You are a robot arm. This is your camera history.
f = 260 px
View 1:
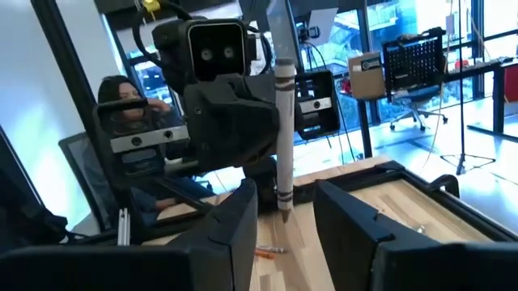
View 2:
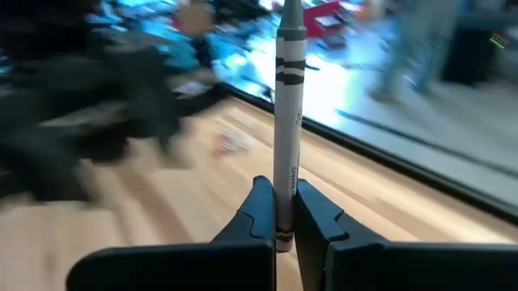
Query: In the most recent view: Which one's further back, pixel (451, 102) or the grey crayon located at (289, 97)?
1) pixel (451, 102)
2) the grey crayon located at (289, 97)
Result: 1
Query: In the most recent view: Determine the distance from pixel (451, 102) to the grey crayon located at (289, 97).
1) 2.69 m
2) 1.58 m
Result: 1
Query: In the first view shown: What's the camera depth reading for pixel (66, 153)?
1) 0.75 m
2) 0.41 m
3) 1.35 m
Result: 3
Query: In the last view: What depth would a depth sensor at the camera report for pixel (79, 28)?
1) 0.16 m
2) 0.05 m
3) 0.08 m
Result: 1
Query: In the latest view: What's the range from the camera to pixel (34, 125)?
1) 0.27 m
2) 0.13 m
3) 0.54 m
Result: 2
